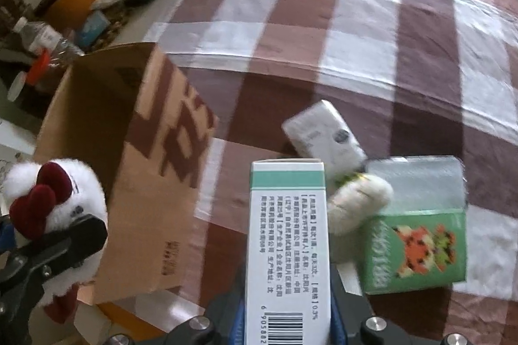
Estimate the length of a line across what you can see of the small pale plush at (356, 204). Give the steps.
Real span ~ 4.3 cm
Edges: (342, 185), (367, 219)
Span in the image = sqrt((367 - 342)**2 + (219 - 185)**2) = 42 px
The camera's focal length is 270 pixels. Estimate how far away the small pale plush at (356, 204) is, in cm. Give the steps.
Depth = focal length * real span / span in the image = 270 * 4.3 / 42 = 27.6 cm
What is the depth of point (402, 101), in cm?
31.9
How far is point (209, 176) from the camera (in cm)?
34.5
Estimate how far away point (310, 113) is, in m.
0.294
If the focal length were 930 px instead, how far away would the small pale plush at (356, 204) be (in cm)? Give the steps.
Depth = focal length * real span / span in the image = 930 * 4.3 / 42 = 95.2 cm
